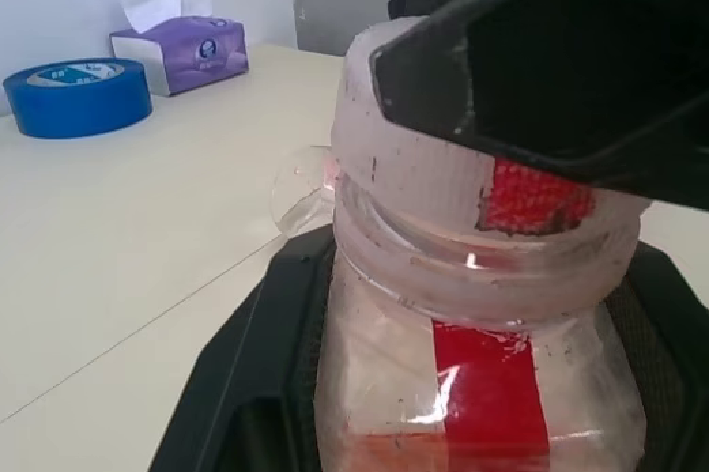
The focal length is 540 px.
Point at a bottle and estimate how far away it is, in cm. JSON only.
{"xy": [478, 406], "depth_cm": 6.1}
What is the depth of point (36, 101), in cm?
47.9
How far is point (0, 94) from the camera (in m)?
0.54
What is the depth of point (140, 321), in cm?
26.8
